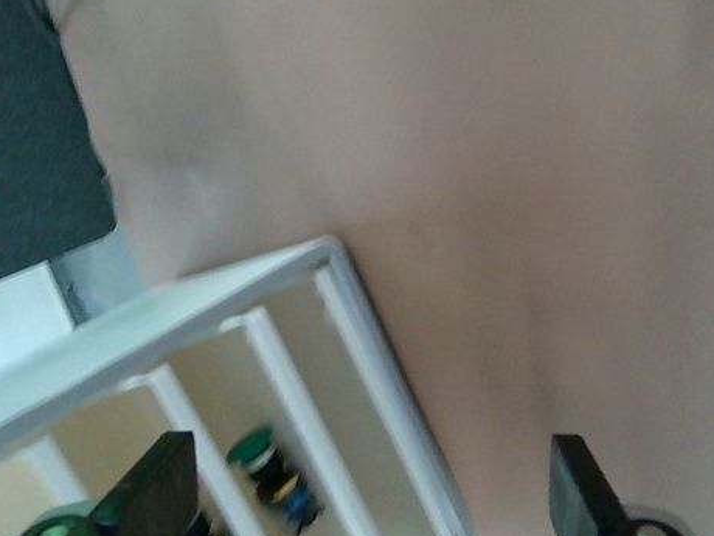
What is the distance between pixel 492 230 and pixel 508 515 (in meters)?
0.24

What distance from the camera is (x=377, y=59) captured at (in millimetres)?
345

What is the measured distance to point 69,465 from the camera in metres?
0.34

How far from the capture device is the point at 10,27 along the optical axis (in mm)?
660

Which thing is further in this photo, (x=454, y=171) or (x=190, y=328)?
(x=190, y=328)

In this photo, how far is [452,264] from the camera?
1.226 feet

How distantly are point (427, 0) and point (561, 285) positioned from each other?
0.17 meters

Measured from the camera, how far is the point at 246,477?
1.507ft

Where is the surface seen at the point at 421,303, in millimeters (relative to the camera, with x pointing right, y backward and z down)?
(45, -413, 24)

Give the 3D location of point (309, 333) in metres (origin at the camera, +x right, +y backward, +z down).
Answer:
(-0.033, -0.438, 0.046)

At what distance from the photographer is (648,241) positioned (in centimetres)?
27.0

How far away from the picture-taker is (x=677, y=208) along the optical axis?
0.830ft

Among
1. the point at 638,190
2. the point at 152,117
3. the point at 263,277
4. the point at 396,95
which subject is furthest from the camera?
the point at 152,117

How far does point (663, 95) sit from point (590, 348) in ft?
0.47

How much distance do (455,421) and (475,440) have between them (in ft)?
0.06

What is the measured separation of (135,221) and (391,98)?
1.557 feet

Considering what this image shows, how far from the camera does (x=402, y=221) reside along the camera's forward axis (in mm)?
390

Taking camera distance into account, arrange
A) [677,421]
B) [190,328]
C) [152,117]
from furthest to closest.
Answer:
[152,117]
[190,328]
[677,421]

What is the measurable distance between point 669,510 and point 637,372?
0.09 m

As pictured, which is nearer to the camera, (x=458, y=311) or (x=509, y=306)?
(x=509, y=306)

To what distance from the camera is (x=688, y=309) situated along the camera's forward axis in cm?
27.0

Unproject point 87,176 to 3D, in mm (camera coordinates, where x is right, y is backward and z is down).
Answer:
(-314, -728, -108)

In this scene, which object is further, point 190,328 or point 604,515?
point 190,328
